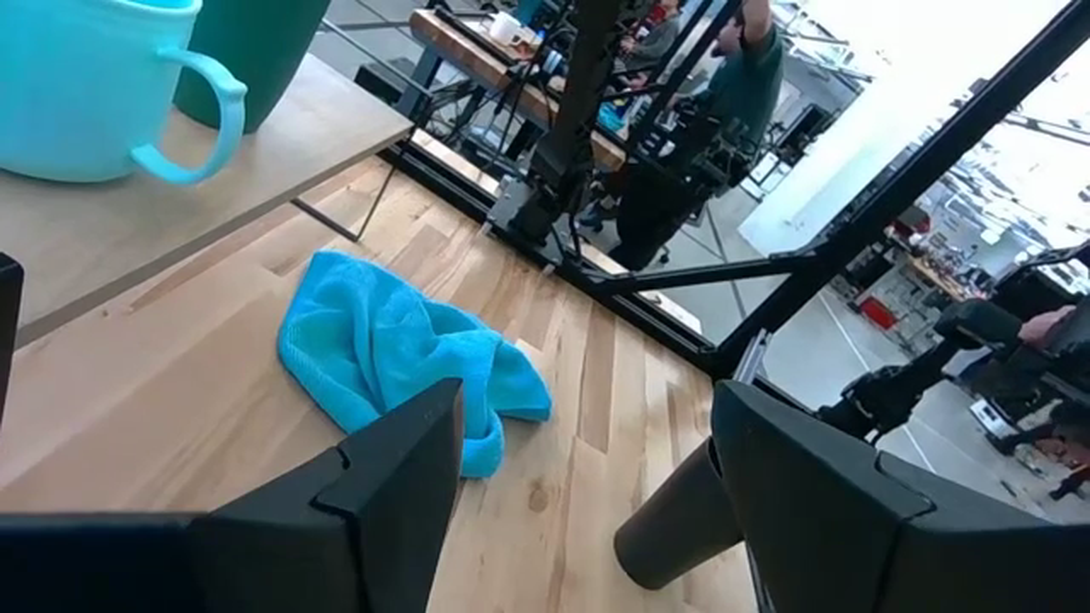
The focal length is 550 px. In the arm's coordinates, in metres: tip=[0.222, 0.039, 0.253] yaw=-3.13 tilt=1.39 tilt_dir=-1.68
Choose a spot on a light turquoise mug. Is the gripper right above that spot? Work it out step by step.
Light turquoise mug: at (96, 57)
Going straight down, the gripper lands: below the image
Gap right in the image ≈ -0.175 m
Gap up in the image ≈ 0.141 m
Image right, in the arm's axes = (cos(yaw), sin(yaw)) = (cos(-3.13), sin(-3.13)) = (-1.000, -0.012)
Image up, in the arm's axes = (-sin(yaw), cos(yaw)) = (0.012, -1.000)
Move = gap right × image right + gap up × image up = -0.175 × (-1.000, -0.012) + 0.141 × (0.012, -1.000) = (0.177, -0.139) m
Target = tip + move = (0.222, 0.039) + (0.177, -0.139) = (0.399, -0.100) m
Length of the move = √(0.177² + (-0.139)²) = 0.225 m
Lined up (within 0.02 m)? 0.225 ≥ 0.02, so no
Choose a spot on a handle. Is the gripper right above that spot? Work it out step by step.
Handle: at (229, 87)
Going straight down, the gripper lands: below the image
Gap right in the image ≈ -0.136 m
Gap up in the image ≈ 0.156 m
Image right, in the arm's axes = (cos(yaw), sin(yaw)) = (cos(-3.13), sin(-3.13)) = (-1.000, -0.012)
Image up, in the arm's axes = (-sin(yaw), cos(yaw)) = (0.012, -1.000)
Move = gap right × image right + gap up × image up = -0.136 × (-1.000, -0.012) + 0.156 × (0.012, -1.000) = (0.138, -0.154) m
Target = tip + move = (0.222, 0.039) + (0.138, -0.154) = (0.360, -0.115) m
Length of the move = √(0.138² + (-0.154)²) = 0.207 m
Lined up (within 0.02 m)? 0.207 ≥ 0.02, so no
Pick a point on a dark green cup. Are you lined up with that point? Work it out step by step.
Dark green cup: at (256, 33)
Going straight down, the gripper lands: below the image
Gap right in the image ≈ -0.168 m
Gap up in the image ≈ 0.254 m
Image right, in the arm's axes = (cos(yaw), sin(yaw)) = (cos(-3.13), sin(-3.13)) = (-1.000, -0.012)
Image up, in the arm's axes = (-sin(yaw), cos(yaw)) = (0.012, -1.000)
Move = gap right × image right + gap up × image up = -0.168 × (-1.000, -0.012) + 0.254 × (0.012, -1.000) = (0.171, -0.252) m
Target = tip + move = (0.222, 0.039) + (0.171, -0.252) = (0.393, -0.213) m
Length of the move = √(0.171² + (-0.252)²) = 0.305 m
Lined up (within 0.02 m)? 0.305 ≥ 0.02, so no
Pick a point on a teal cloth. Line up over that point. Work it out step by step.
Teal cloth: at (377, 341)
Going straight down, the gripper lands: below the image
Gap right in the image ≈ -0.027 m
Gap up in the image ≈ 0.283 m
Image right, in the arm's axes = (cos(yaw), sin(yaw)) = (cos(-3.13), sin(-3.13)) = (-1.000, -0.012)
Image up, in the arm's axes = (-sin(yaw), cos(yaw)) = (0.012, -1.000)
Move = gap right × image right + gap up × image up = -0.027 × (-1.000, -0.012) + 0.283 × (0.012, -1.000) = (0.030, -0.283) m
Target = tip + move = (0.222, 0.039) + (0.030, -0.283) = (0.252, -0.244) m
Length of the move = √(0.030² + (-0.283)²) = 0.285 m
Lined up before the move (within 0.02 m)? 0.285 ≥ 0.02, so no
